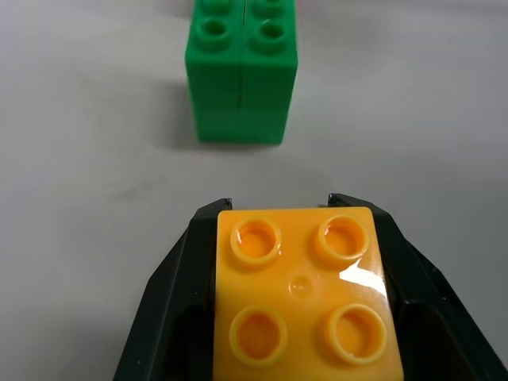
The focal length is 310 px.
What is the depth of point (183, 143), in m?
0.121
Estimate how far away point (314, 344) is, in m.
0.057
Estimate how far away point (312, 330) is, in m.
0.058
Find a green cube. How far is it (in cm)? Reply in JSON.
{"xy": [242, 79], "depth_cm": 9.3}
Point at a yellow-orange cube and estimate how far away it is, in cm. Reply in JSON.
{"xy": [302, 305], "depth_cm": 6.0}
